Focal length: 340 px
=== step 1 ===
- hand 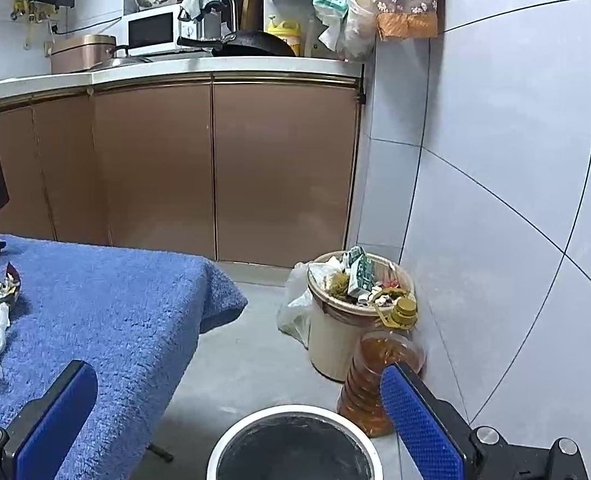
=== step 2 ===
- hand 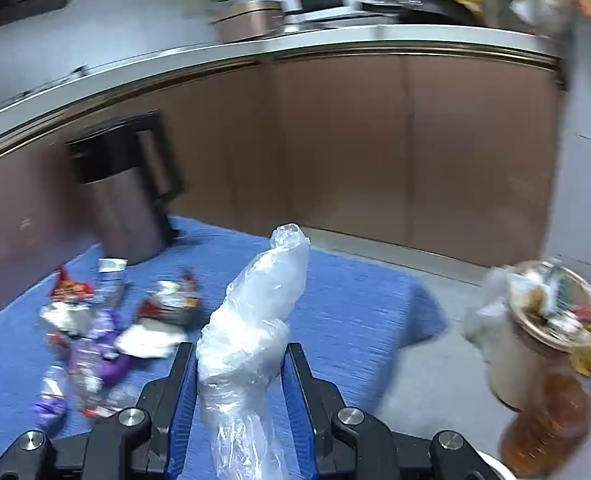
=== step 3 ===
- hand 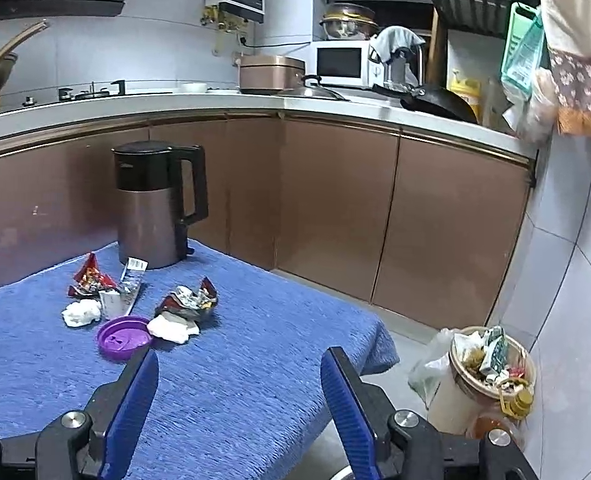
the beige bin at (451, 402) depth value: 0.734 m
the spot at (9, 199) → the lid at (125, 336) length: 0.377 m
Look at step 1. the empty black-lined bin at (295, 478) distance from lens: 0.506 m
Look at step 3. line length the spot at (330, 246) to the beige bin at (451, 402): 0.732 m
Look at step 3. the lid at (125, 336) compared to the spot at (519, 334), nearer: The lid at (125, 336)
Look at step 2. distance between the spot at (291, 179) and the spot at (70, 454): 1.221 m
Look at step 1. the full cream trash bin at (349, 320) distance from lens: 0.737 m
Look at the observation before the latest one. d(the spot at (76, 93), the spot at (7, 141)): 0.174 m
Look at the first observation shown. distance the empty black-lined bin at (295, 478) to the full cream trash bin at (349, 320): 0.362 m
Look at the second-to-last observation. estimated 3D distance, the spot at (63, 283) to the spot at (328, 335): 0.403 m
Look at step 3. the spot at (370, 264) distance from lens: 1.229 m
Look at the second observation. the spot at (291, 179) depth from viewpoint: 1.244 m
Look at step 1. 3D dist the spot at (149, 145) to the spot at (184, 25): 0.703 m
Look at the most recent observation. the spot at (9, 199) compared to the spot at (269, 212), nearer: The spot at (9, 199)
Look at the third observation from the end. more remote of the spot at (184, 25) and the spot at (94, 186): The spot at (184, 25)
